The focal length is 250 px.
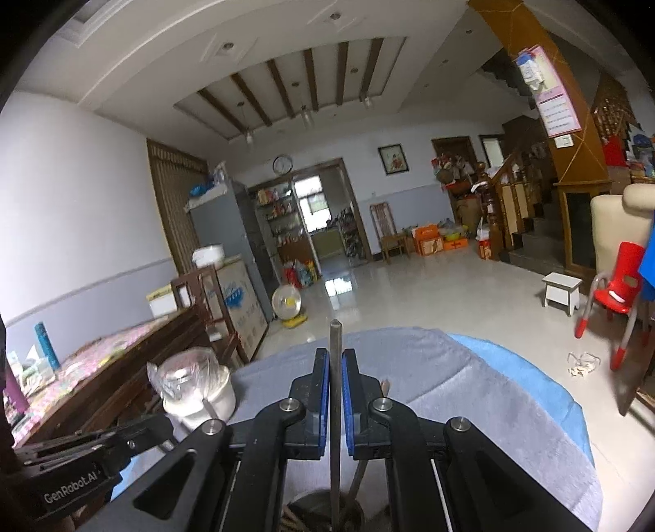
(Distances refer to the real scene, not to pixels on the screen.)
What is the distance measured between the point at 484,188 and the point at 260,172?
3.52 meters

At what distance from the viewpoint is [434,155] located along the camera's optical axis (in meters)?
3.93

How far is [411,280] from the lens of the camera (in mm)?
2908

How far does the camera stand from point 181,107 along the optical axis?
1.81 meters

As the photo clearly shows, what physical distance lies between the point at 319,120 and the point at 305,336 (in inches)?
135.65

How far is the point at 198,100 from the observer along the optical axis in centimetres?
184.3

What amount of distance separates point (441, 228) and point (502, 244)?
1548 mm

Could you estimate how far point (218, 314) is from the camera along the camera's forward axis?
1561 mm

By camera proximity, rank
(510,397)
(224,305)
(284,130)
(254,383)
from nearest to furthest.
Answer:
(510,397)
(254,383)
(224,305)
(284,130)

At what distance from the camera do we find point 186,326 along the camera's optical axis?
793 millimetres

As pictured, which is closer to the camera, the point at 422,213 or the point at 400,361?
the point at 400,361

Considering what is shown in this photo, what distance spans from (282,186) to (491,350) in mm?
4439

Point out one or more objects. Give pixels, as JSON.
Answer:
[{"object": "dark round holder", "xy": [323, 512]}, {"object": "slim grey metal rod", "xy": [335, 409]}]

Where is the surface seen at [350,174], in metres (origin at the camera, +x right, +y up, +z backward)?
(0.341, 1.971, -4.039)

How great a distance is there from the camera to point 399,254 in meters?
4.32

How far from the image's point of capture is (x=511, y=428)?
239mm

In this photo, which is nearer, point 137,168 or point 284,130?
point 137,168

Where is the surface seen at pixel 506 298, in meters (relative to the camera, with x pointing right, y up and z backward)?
(1.427, -0.081, -1.687)
